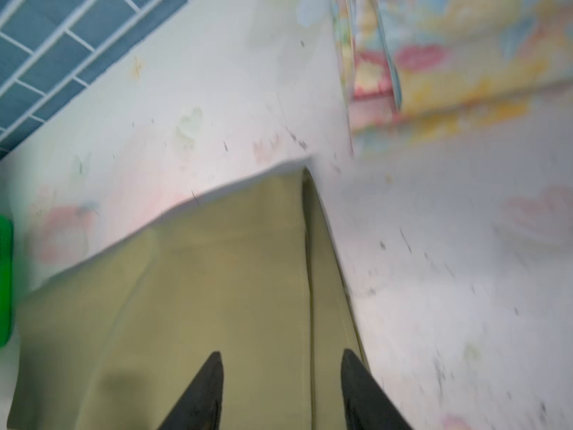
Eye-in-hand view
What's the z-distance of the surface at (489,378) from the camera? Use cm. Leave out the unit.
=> 14.5
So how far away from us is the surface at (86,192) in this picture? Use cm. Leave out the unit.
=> 31.9
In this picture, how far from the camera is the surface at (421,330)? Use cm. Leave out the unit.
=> 16.1
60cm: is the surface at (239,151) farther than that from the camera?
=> no
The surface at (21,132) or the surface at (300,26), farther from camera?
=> surface at (21,132)
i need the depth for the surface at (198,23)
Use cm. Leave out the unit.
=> 29.0
